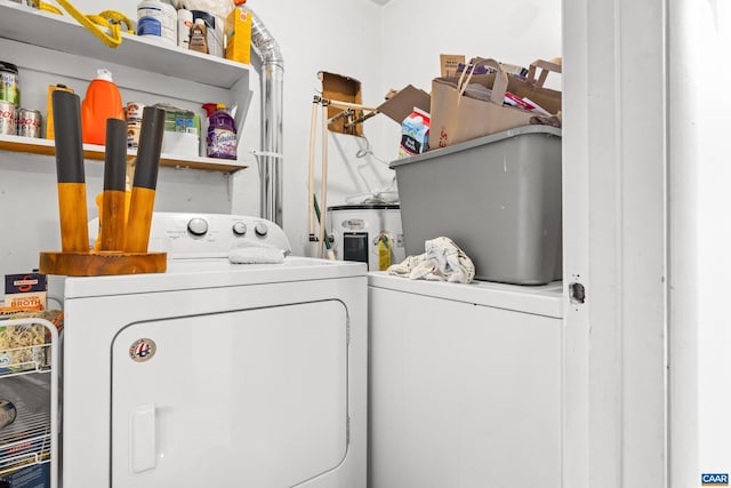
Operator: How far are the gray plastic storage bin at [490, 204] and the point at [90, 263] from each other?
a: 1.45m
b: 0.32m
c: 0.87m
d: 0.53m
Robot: c
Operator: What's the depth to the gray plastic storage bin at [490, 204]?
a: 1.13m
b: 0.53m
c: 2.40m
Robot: a
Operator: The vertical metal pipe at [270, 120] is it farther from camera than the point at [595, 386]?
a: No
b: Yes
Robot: b
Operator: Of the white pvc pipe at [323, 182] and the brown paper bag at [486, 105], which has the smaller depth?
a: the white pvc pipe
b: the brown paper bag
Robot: b
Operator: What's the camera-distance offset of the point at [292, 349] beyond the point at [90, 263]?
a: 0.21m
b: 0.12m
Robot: a
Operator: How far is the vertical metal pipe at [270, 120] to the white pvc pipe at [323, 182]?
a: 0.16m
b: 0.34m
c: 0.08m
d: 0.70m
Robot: b
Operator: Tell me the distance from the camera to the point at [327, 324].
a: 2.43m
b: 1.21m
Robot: b
